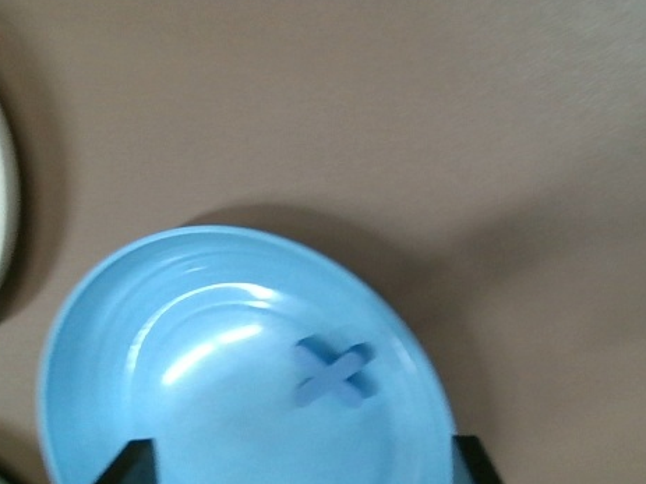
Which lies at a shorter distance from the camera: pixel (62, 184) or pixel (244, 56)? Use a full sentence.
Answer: Of pixel (62, 184) and pixel (244, 56), nearest the camera position is pixel (244, 56).
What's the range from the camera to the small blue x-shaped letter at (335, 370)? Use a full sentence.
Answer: From the lens, the small blue x-shaped letter at (335, 370) is about 23.1 cm away.
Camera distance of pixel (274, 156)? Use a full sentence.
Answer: Pixel (274, 156) appears at a camera distance of 23.4 cm.
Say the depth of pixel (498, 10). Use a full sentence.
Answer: Relative to the camera, pixel (498, 10) sits at a depth of 19.9 cm.
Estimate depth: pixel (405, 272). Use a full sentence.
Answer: Pixel (405, 272) lies at roughly 22.5 cm from the camera.
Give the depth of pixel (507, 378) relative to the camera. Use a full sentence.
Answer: Pixel (507, 378) is at a depth of 21.9 cm.
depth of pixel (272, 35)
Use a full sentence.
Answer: In this image, the depth of pixel (272, 35) is roughly 22.6 cm.
